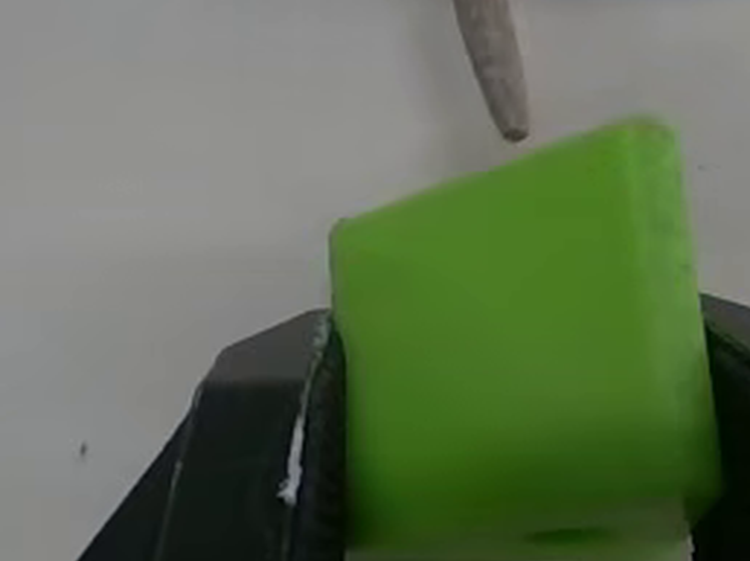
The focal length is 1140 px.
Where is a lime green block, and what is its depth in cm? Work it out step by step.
Pixel: (515, 306)
Edges: (346, 365), (703, 335)
Span in the image = sqrt((703 - 346)**2 + (365 - 335)**2) = 358 px
True span ~ 2.7 cm
Depth = focal length * true span / span in the image = 1140 * 2.7 / 358 = 8.6 cm
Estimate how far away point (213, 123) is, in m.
0.109
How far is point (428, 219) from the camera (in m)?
0.088
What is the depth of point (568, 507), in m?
0.078
